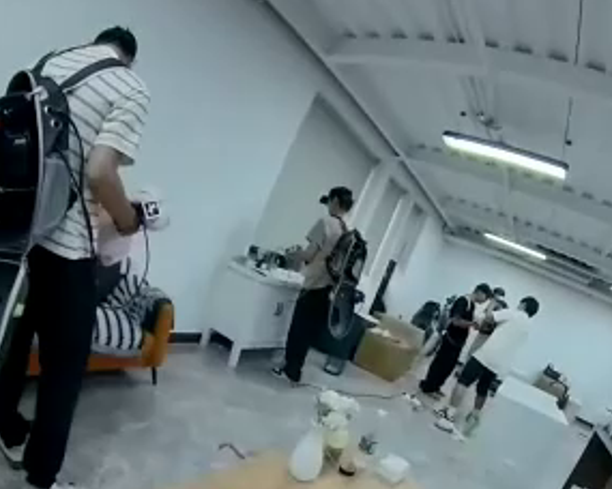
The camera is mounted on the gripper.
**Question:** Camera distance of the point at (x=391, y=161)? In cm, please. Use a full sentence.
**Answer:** From where the picture was taken, the point at (x=391, y=161) is about 435.3 cm away.

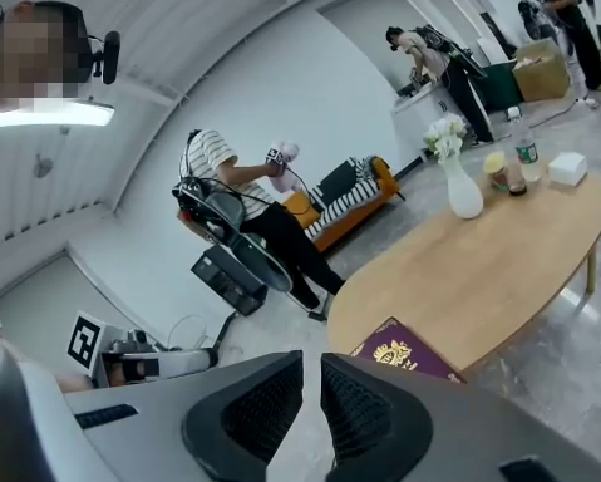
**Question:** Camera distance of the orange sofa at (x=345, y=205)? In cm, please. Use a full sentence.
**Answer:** From where the picture was taken, the orange sofa at (x=345, y=205) is about 180.7 cm away.

